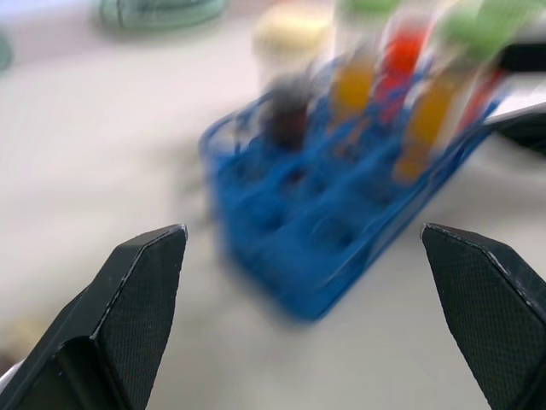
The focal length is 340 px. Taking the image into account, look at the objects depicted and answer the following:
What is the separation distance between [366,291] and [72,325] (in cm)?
16.7

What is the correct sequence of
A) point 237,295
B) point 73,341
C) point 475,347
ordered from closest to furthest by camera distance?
point 73,341, point 475,347, point 237,295

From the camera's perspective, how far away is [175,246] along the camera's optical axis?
9.5 cm

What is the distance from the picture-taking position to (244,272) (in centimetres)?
20.1

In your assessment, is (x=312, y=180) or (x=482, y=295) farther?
(x=312, y=180)

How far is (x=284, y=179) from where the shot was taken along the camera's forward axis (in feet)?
0.66

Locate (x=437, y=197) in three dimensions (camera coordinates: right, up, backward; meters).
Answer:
(0.120, 0.007, -0.245)

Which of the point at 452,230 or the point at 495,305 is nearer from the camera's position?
the point at 495,305

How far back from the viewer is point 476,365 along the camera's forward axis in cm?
7.5

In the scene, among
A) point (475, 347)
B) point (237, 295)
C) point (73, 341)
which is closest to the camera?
point (73, 341)

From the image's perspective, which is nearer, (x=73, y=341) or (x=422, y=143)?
(x=73, y=341)

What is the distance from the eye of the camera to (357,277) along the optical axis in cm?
19.8

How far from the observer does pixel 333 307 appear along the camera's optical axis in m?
0.19

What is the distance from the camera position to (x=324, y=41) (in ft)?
0.54

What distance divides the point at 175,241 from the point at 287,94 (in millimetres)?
122

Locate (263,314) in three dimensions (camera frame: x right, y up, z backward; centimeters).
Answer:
(-0.5, -5.9, -18.5)

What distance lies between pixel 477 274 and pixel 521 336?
0.02 m

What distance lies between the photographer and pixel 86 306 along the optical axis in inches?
2.40

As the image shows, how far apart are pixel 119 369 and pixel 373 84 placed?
0.23 m

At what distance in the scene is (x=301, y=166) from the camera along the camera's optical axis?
8.30 inches

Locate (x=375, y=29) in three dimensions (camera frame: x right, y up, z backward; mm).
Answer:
(63, 109, -204)

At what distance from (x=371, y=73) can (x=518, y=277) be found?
0.19 meters

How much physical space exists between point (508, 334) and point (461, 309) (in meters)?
0.02
